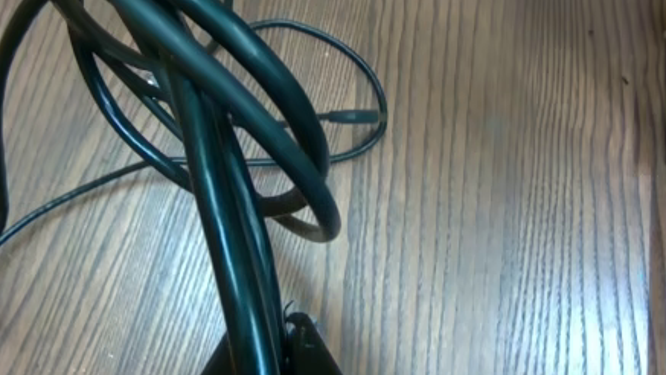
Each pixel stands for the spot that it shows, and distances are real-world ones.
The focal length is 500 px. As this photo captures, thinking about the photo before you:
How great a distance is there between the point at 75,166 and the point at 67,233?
0.142 ft

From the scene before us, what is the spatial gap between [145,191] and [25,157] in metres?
0.084

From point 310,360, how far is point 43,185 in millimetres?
287

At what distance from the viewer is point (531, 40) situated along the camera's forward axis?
0.350m

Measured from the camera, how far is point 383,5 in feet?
1.146

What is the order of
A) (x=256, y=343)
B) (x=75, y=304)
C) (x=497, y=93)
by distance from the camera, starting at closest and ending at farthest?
(x=256, y=343) < (x=75, y=304) < (x=497, y=93)

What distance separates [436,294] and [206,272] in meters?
0.135

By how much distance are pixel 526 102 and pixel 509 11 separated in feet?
0.232

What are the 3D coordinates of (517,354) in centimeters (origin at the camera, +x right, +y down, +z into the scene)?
(10.2, 9.3, 29.3)

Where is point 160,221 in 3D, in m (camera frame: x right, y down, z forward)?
(-0.106, 0.021, 0.296)

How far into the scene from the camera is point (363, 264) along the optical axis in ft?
0.981

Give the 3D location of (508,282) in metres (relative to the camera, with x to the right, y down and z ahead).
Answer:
(0.101, 0.055, 0.303)

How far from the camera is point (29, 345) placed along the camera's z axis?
0.888 ft

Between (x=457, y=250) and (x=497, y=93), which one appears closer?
(x=457, y=250)

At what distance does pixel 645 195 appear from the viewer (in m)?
0.325

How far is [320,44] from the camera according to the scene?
33.7 cm

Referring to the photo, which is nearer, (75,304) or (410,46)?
(75,304)

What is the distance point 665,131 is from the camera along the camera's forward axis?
1.108ft

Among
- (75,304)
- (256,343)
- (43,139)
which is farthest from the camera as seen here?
(43,139)

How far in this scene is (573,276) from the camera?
0.308 metres

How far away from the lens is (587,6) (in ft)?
1.185

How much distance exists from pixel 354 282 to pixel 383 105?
4.53 inches

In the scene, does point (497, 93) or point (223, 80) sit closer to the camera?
point (223, 80)
